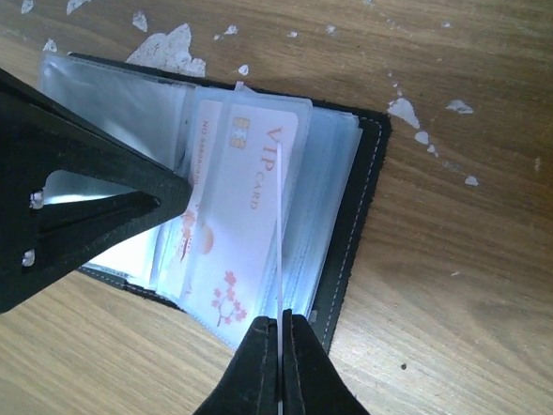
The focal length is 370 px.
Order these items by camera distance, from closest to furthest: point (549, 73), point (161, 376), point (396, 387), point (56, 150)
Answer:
1. point (56, 150)
2. point (549, 73)
3. point (396, 387)
4. point (161, 376)

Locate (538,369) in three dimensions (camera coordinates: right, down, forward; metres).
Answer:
(0.093, 0.058, 0.128)

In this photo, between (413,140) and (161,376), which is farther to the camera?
(161,376)

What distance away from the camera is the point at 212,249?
0.487ft

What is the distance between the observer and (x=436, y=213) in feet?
0.444

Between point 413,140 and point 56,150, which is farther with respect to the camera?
point 413,140

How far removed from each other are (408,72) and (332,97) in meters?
0.029

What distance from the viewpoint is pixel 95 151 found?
11.1cm

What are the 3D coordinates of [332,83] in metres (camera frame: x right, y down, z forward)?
(0.022, -0.049, 0.144)

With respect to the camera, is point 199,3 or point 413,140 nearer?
point 413,140

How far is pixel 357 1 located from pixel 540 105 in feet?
0.246

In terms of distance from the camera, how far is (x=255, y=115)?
13.7cm

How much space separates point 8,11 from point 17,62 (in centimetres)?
2.7

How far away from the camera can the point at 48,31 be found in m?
0.188

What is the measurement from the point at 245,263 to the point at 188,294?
0.034 metres

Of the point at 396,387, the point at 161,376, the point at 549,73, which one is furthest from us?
the point at 161,376

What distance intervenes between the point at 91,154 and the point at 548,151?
14.9cm

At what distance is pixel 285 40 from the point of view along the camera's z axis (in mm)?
149

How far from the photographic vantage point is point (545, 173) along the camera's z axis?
124 millimetres

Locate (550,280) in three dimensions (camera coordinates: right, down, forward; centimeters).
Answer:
(9.5, 2.5, 12.5)

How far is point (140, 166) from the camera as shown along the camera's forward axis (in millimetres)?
129

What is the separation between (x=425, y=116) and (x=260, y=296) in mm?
89

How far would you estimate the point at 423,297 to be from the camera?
0.455 feet
